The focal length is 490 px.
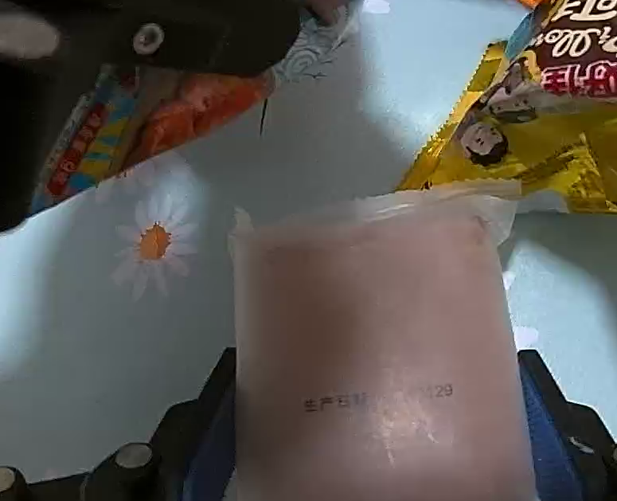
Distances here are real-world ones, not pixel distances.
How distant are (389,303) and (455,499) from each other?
4.4 cm

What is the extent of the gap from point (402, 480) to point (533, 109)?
0.278 feet

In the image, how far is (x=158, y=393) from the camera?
138 mm

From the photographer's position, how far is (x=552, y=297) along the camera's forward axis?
124mm

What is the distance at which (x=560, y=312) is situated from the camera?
0.121 meters

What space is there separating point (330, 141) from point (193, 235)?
0.056 meters

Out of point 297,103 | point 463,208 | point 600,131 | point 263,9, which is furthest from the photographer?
point 297,103

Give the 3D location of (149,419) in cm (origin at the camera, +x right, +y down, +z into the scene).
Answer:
(-4.8, 5.0, 13.5)

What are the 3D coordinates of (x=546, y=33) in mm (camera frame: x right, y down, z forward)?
(56, -53, 100)

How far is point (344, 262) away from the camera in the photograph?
110 millimetres

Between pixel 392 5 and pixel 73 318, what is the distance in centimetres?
17.9

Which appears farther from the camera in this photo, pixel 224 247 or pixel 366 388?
pixel 224 247

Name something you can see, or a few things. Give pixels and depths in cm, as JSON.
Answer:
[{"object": "frosted pink packet", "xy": [376, 369], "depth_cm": 9.9}]

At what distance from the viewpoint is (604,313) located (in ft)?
0.387

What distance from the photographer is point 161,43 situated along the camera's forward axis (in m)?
0.058

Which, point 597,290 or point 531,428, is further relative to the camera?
point 597,290

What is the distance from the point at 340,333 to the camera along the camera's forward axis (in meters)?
0.104

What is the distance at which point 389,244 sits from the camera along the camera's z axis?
0.109 meters
